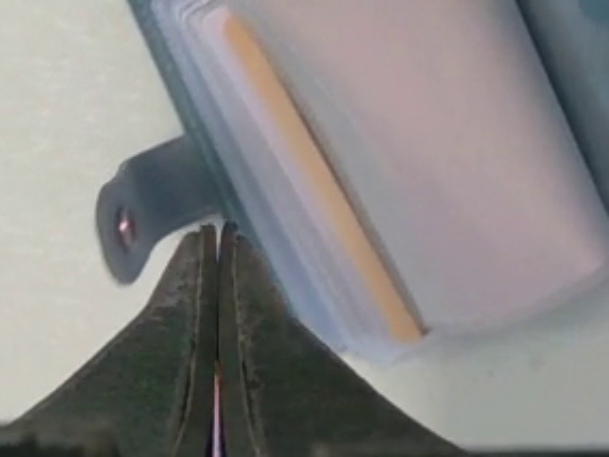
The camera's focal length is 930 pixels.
Operator: What's the range from the camera to pixel (110,423)?
A. 7.7 centimeters B. 3.9 centimeters
Robot: A. 7.7 centimeters
Operator: distance from pixel (46,374) to pixel (577,430)?
A. 8.5 centimeters B. 13.3 centimeters C. 5.5 centimeters D. 20.8 centimeters
Robot: B. 13.3 centimeters
Operator: Looking at this photo, what's the depth of pixel (607,267)?
A. 42.7 centimeters B. 10.6 centimeters C. 21.2 centimeters D. 85.7 centimeters
Robot: C. 21.2 centimeters
Operator: what's the real distance pixel (607,267) to pixel (43,316)
A. 32.7 centimeters B. 21.2 centimeters C. 13.7 centimeters
Robot: C. 13.7 centimeters
Operator: How far is pixel (144,123) from me, looking through this camera?
A. 22.6 centimeters B. 12.1 centimeters
Robot: A. 22.6 centimeters
Operator: Next, the distance between pixel (110,423) and pixel (234,243).
A. 6.0 centimeters B. 3.0 centimeters
Robot: A. 6.0 centimeters
Operator: distance camera pixel (43,316)
A. 12.0 centimeters B. 16.9 centimeters C. 23.6 centimeters
Robot: C. 23.6 centimeters
